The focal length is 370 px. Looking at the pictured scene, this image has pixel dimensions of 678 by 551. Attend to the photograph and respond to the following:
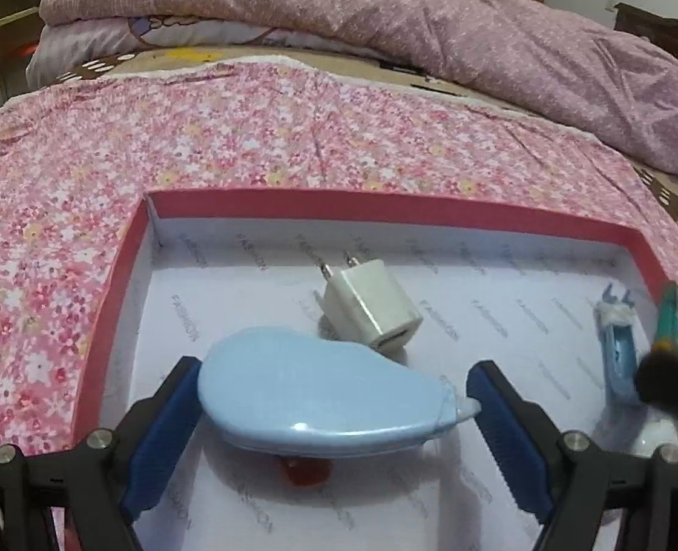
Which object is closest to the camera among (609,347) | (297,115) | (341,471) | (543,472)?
(543,472)

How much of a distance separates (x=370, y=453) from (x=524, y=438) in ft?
0.137

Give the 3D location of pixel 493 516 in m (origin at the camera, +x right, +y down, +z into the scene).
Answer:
(0.058, 0.091, 0.110)

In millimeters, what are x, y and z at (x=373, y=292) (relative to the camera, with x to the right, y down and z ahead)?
(12, 6, 130)

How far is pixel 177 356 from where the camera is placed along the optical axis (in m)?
0.129

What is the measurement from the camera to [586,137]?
0.416 meters

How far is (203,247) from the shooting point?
15.7 centimetres

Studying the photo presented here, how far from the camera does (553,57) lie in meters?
0.477

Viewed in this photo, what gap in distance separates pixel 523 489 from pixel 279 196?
0.433 feet

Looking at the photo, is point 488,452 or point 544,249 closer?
point 488,452

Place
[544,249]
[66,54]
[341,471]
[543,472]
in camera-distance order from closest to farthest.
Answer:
[543,472] → [341,471] → [544,249] → [66,54]

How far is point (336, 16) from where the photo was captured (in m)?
0.462

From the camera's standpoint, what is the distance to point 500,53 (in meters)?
0.475

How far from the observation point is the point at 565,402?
141mm

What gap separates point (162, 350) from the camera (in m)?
0.129

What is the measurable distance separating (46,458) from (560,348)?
20.4 centimetres

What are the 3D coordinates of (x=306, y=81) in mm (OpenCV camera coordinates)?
(-31, -188, 325)

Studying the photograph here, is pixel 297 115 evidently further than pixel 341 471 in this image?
Yes

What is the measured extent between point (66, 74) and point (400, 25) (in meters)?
0.543

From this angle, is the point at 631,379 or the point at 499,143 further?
the point at 499,143

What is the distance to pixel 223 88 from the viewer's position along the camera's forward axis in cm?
29.9

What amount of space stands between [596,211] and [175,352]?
1.119 feet

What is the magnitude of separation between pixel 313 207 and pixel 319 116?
6.34 inches
